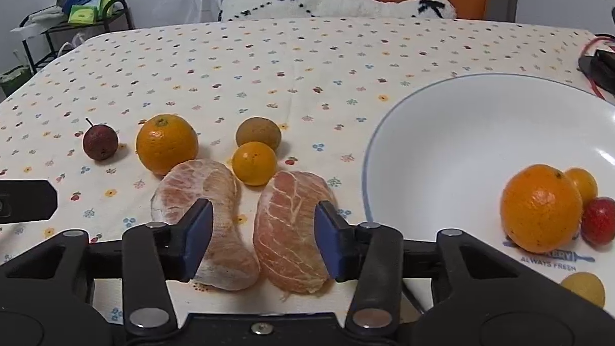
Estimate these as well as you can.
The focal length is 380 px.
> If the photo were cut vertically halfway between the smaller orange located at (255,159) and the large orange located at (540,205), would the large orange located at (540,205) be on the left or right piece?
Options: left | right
right
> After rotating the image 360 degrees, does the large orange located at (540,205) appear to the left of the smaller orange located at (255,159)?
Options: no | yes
no
